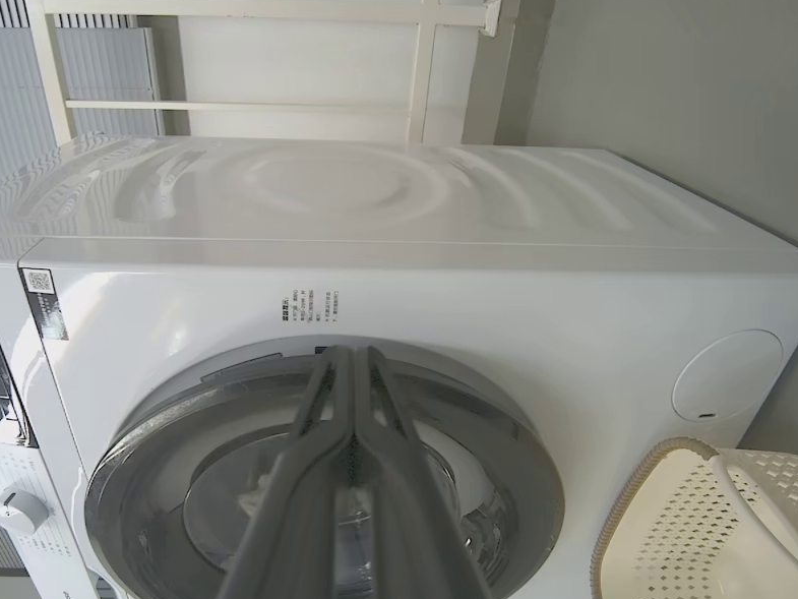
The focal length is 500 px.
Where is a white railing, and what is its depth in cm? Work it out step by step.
Location: (422, 12)
Edge pixels: (31, 27), (495, 27)
Span in pixels = 495 − 31 = 464 px
True span ≈ 91.3 cm
Depth = focal length × true span / span in pixels = 500 × 91.3 / 464 = 98.4 cm
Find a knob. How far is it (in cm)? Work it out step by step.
Location: (19, 511)
Edge pixels: (0, 493), (35, 528)
Span in pixels = √((35 − 0)² + (528 − 493)²) = 49 px
True span ≈ 5.1 cm
Depth = focal length × true span / span in pixels = 500 × 5.1 / 49 = 52.0 cm
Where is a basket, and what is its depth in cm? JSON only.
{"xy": [751, 572], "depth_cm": 50.1}
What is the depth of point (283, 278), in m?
0.379
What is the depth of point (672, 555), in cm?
52.4
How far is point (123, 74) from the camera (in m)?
1.049
